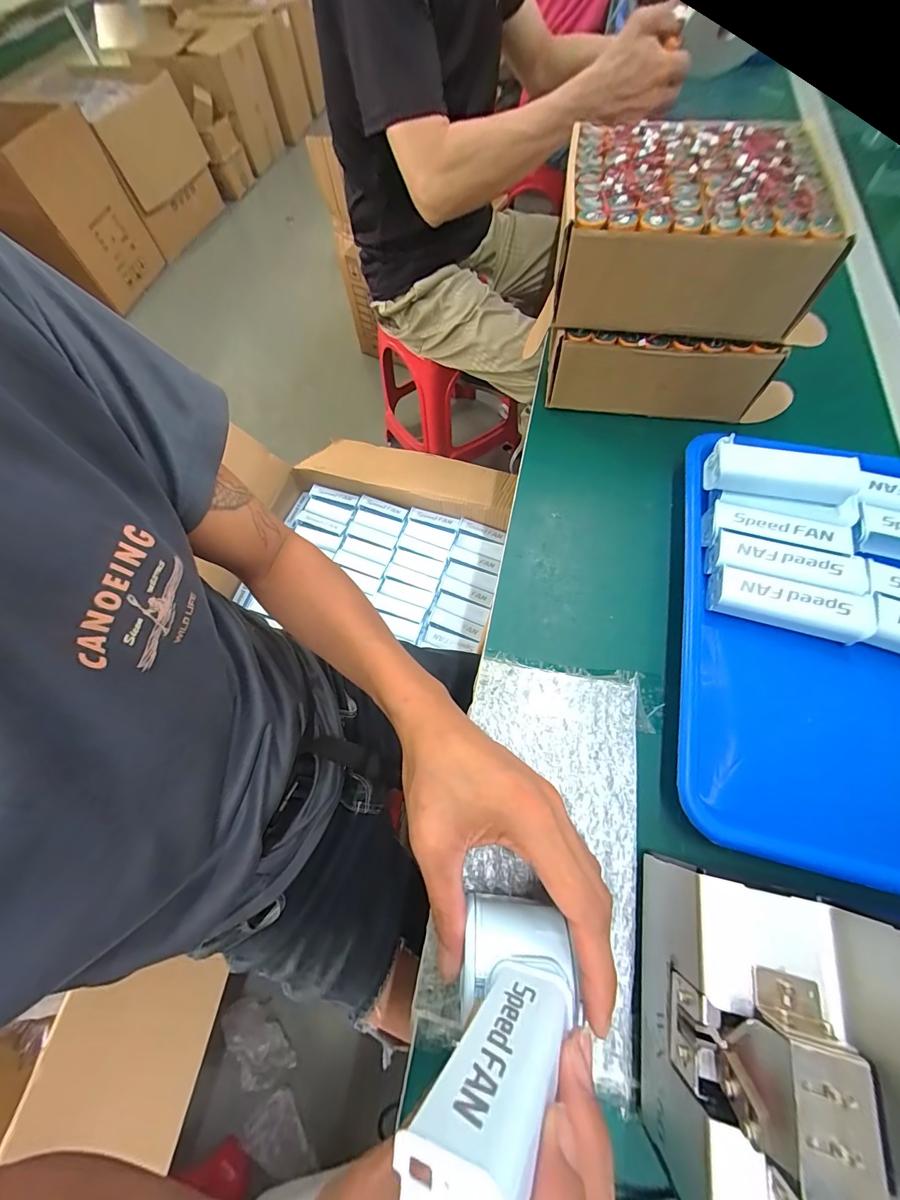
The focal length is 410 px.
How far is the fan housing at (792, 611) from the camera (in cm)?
31.2
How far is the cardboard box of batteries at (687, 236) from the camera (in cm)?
34.5
